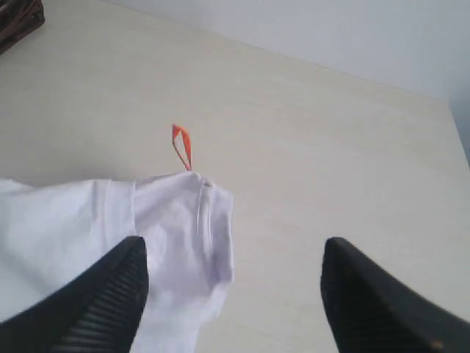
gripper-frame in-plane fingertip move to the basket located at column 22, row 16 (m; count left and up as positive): [0.230, 0.082]
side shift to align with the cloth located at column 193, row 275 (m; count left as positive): 0.031
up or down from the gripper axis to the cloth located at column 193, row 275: down
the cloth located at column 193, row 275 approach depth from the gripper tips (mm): 148
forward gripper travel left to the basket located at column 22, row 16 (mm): 336
